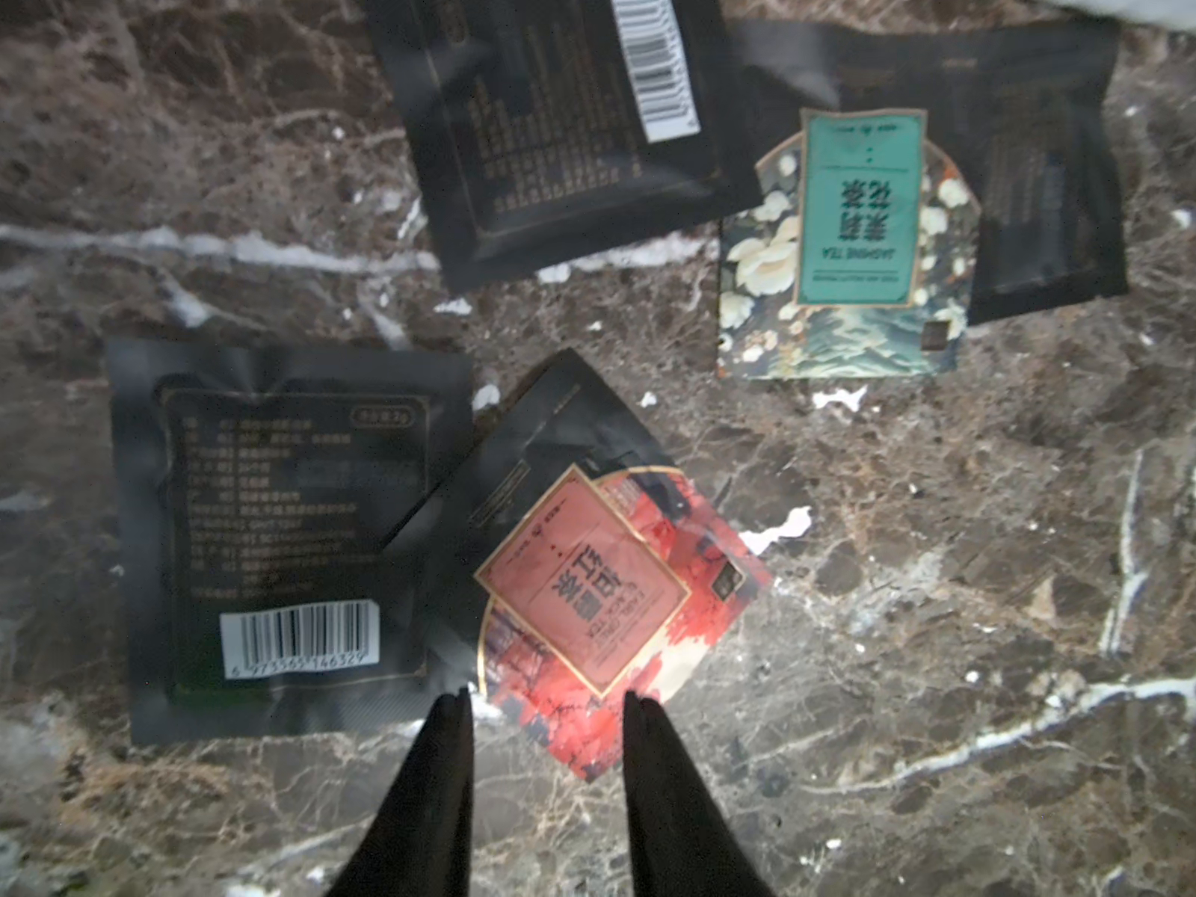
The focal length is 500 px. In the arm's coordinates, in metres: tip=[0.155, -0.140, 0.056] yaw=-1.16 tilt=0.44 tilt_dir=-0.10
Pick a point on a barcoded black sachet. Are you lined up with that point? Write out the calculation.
Barcoded black sachet: at (571, 113)
Going straight down, the gripper lands at: (529, 625)
Error right in the image ≈ 0.011 m
Error up in the image ≈ 0.122 m
Image right, in the arm's axes = (cos(yaw), sin(yaw)) = (cos(-1.16), sin(-1.16)) = (0.399, -0.917)
Image up, in the arm's axes = (-sin(yaw), cos(yaw)) = (0.917, 0.399)
Move = error right · image right + error up · image up = 0.011 · (0.399, -0.917) + 0.122 · (0.917, 0.399) = (0.116, 0.039) m
Goal = tip + move = (0.155, -0.140) + (0.116, 0.039) = (0.271, -0.101) m
Distance to move = √(0.116² + 0.039²) = 0.122 m
Lined up (within 0.02 m)? 0.122 ≥ 0.02, so no
